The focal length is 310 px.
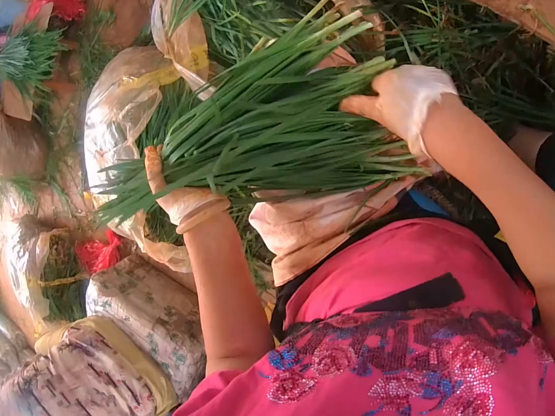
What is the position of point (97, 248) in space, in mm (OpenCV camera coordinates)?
(-759, 182, 1154)

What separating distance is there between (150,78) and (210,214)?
502 mm

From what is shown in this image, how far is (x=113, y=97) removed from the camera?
2.233 feet

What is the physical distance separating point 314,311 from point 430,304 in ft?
0.424

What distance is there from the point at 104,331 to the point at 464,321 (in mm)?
956

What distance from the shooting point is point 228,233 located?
0.376m

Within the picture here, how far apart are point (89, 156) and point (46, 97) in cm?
45.6

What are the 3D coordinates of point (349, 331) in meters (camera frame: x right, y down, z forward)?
(0.055, 0.096, 0.224)

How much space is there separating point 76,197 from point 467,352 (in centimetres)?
148.0

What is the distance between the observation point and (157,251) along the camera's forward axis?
30.23 inches

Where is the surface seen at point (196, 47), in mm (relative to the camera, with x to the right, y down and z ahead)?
(-206, -399, 688)

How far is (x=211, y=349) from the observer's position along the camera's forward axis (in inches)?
13.62

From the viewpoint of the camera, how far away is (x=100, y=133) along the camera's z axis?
2.367 ft

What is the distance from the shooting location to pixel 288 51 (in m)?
0.327

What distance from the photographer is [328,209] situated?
39.1 cm

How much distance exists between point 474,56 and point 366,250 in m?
0.450

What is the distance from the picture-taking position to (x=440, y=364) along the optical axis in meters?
0.176

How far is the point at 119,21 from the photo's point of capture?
0.965 metres
